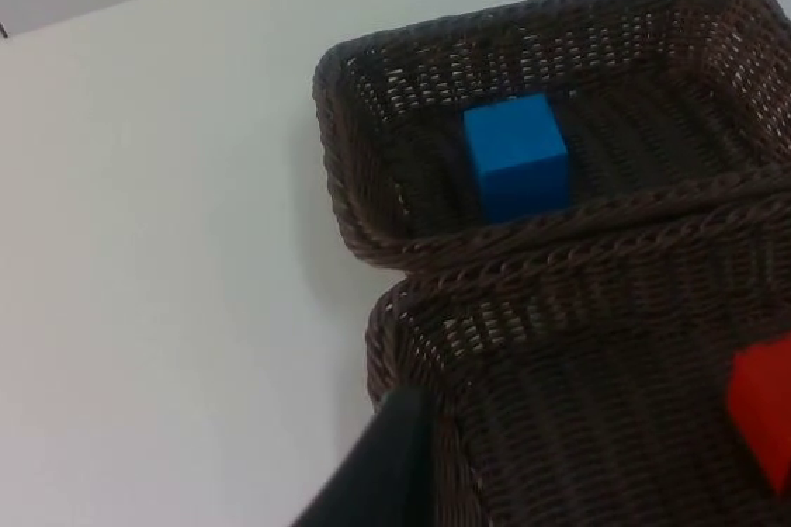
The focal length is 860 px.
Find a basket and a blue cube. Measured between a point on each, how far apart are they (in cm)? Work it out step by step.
Basket: pixel (694, 101), depth ≈ 56.9 cm
Blue cube: pixel (520, 153), depth ≈ 47.3 cm
Difference in the image plane ≈ 12.8 cm
Depth difference = 56.9 - 47.3 = 9.6 cm
Straight-line distance = √(difference in the image plane² + depth difference²) = √(12.8² + 9.6²) = 16.0 cm
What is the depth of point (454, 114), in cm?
57.5
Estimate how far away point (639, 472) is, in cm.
40.6
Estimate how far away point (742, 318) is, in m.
0.46
